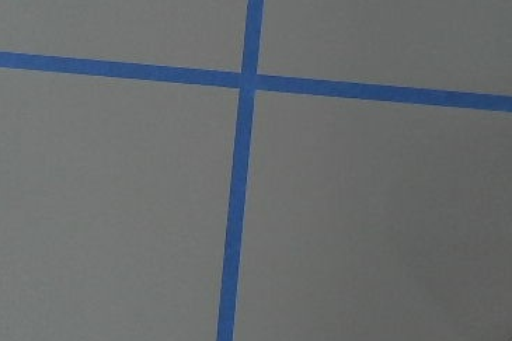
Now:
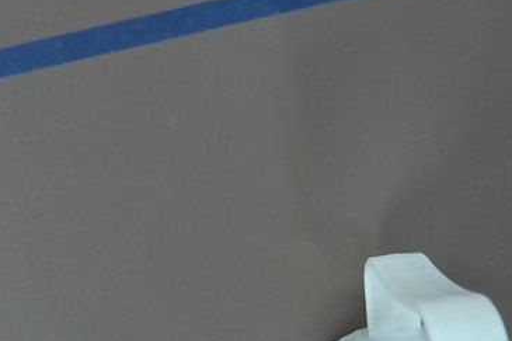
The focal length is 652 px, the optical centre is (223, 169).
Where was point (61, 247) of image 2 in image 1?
[409, 205]
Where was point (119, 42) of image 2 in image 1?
[479, 104]
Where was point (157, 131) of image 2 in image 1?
[484, 158]
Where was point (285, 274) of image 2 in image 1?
out of view
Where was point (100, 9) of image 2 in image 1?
[474, 83]
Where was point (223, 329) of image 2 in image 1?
[485, 282]
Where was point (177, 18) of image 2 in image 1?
out of view
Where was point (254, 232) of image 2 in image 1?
out of view
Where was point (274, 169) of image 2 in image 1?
out of view
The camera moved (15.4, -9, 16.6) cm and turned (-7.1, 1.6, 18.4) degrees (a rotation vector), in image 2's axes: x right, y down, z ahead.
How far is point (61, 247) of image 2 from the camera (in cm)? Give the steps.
Same point in image 1: (409, 205)
Lens distortion: small
Corrected for the turn = (409, 205) rotated by (7.1, -1.6, -18.4) degrees = (380, 68)
Parallax in x = 380 - 61 = 319 px
Pixels from centre = 380 - 223 = 157 px
Depth = (focal length × move right - pixels from centre × move ahead) / parallax = (652 × 15.4 - 157 × 16.6) / 319 = (10040.8 - 2606.2) / 319 = 7434.6 / 319 = 23.3 cm
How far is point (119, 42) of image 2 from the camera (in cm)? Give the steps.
Same point in image 1: (479, 104)
Lens distortion: small
Corrected for the turn = (479, 104) rotated by (7.1, -1.6, -18.4) degrees = (418, -53)
Parallax in x = 418 - 119 = 299 px
Pixels from centre = 418 - 223 = 195 px
Depth = (focal length × move right - pixels from centre × move ahead) / parallax = (652 × 15.4 - 195 × 16.6) / 299 = (10040.8 - 3237) / 299 = 6803.8 / 299 = 22.8 cm
